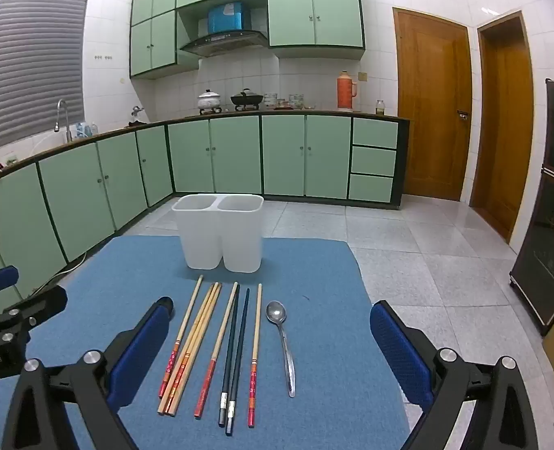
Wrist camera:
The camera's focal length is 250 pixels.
<question>Which is closer: pixel (x=152, y=243), pixel (x=322, y=176)? Use a full sentence.</question>
<answer>Between pixel (x=322, y=176) and pixel (x=152, y=243), the nearer to the camera turns out to be pixel (x=152, y=243).</answer>
<question>Which is closer: pixel (x=435, y=51), pixel (x=377, y=325)? Use a full sentence.</question>
<answer>Between pixel (x=377, y=325) and pixel (x=435, y=51), the nearer to the camera turns out to be pixel (x=377, y=325).</answer>
<question>Which is closer: pixel (x=154, y=64), pixel (x=284, y=245)? Use a full sentence.</question>
<answer>Between pixel (x=284, y=245) and pixel (x=154, y=64), the nearer to the camera turns out to be pixel (x=284, y=245).</answer>
<question>So how far away from us is pixel (x=158, y=99) in this picture? Use a full sentence.</question>
<answer>The camera's distance to pixel (x=158, y=99) comes out to 2.52 meters.</answer>
